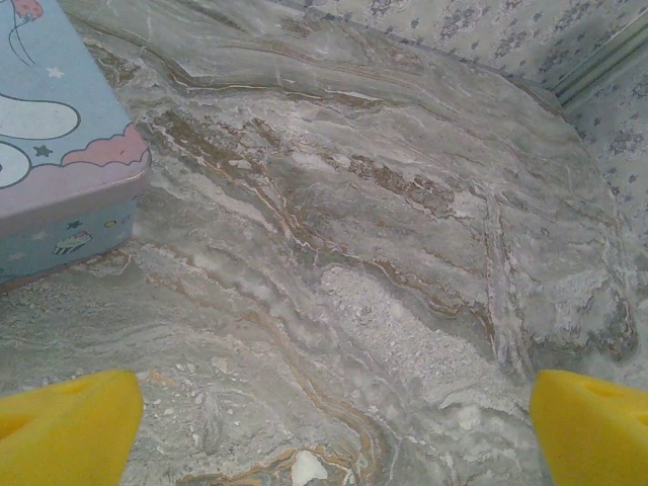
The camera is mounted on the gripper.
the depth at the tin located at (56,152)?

156 millimeters

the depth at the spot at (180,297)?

229 millimeters

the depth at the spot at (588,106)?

685 millimeters

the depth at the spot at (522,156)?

510 millimeters

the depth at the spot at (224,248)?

255 millimeters

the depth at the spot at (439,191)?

391 millimeters

